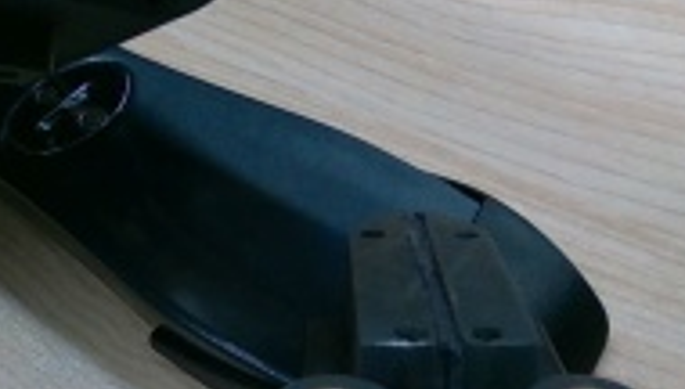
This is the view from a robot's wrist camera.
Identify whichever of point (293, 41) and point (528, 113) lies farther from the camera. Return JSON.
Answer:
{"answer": "point (293, 41)"}
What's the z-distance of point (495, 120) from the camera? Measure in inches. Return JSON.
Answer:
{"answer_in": 6.3}
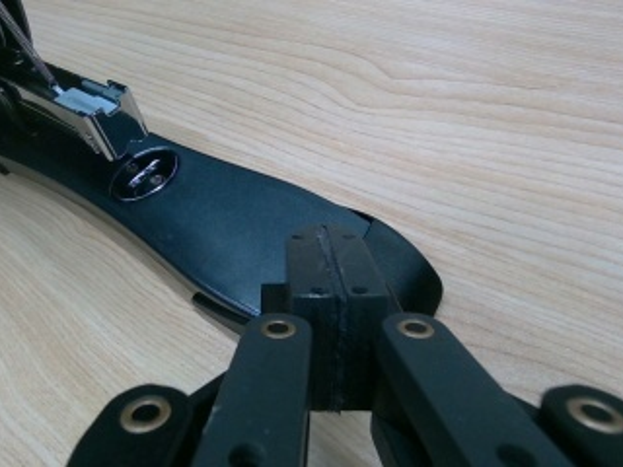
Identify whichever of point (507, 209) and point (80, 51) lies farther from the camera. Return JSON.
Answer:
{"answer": "point (80, 51)"}
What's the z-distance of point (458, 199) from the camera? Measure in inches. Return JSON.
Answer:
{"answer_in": 5.9}
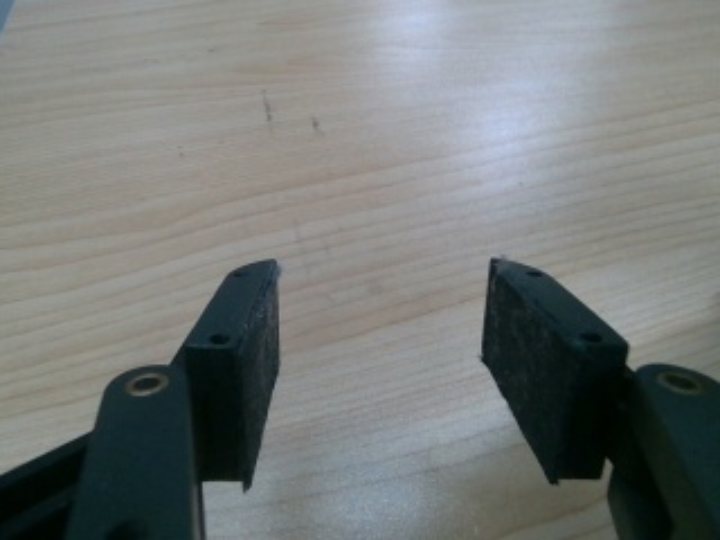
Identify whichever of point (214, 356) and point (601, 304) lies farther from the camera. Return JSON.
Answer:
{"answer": "point (601, 304)"}
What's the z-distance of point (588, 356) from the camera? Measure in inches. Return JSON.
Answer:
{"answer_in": 2.8}
